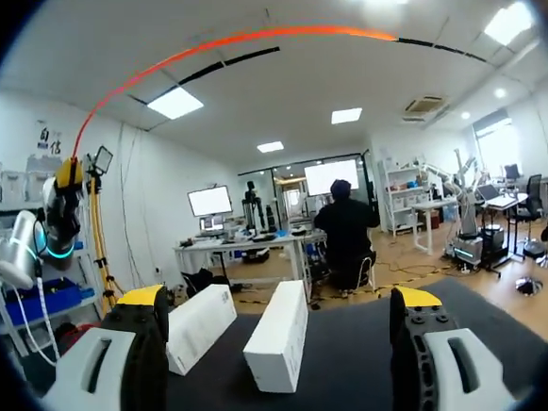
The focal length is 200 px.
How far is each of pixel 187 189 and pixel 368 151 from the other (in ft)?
15.721

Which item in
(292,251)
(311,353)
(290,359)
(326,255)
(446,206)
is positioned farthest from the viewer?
(446,206)

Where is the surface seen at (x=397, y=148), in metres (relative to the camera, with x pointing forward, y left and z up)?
(4.093, -3.048, 1.414)

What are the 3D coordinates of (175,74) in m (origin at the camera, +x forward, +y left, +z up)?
(1.631, 1.083, 1.419)

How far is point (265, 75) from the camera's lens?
204.5cm

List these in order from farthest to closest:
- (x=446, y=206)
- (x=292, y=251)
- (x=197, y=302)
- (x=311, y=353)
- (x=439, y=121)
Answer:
(x=446, y=206) → (x=439, y=121) → (x=292, y=251) → (x=197, y=302) → (x=311, y=353)

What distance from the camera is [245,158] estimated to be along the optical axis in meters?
5.659

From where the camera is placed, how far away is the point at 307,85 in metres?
2.342

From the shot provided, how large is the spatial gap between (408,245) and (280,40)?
3600mm

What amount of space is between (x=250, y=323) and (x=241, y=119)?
10.801ft

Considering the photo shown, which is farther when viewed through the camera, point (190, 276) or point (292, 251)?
point (292, 251)

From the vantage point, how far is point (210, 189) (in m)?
2.543

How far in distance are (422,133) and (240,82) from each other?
15.038 feet

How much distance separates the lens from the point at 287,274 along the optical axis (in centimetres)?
307.5

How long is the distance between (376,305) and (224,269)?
8.643 ft

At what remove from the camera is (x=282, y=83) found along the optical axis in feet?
7.391

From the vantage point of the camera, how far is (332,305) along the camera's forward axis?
1.765 m

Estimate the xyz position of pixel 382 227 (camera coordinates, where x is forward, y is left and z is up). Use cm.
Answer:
(461.5, -281.8, -58.2)

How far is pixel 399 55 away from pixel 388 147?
3.008 metres

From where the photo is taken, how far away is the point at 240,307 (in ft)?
6.765

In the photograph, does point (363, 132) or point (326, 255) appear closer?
point (326, 255)

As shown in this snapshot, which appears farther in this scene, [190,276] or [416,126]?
[416,126]

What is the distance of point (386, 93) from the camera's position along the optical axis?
98.40 inches
